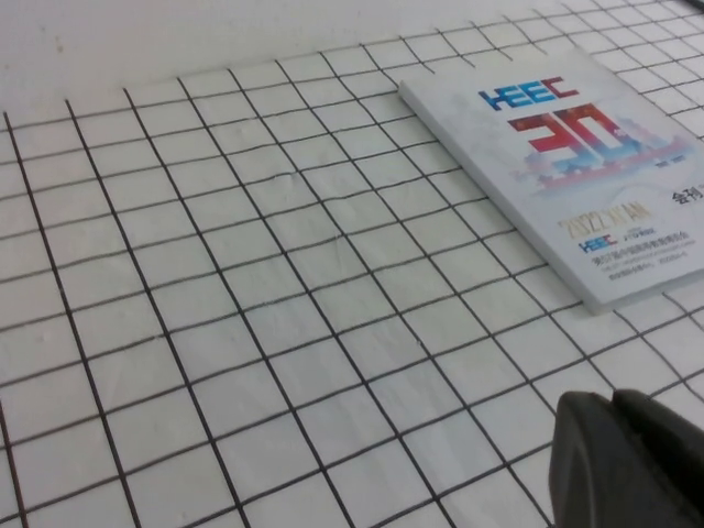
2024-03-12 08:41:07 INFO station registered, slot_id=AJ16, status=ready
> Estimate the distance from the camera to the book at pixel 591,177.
about 55.2 cm
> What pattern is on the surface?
black grid lines on white
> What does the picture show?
A white book with colourful print lies on a white surface marked with a black grid, with part of a dark gripper at the lower right.
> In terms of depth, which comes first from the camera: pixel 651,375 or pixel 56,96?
pixel 651,375
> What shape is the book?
rectangular
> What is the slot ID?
AJ16
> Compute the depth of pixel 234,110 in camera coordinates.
about 57.7 cm
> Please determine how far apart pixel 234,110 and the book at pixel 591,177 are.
about 30.6 cm
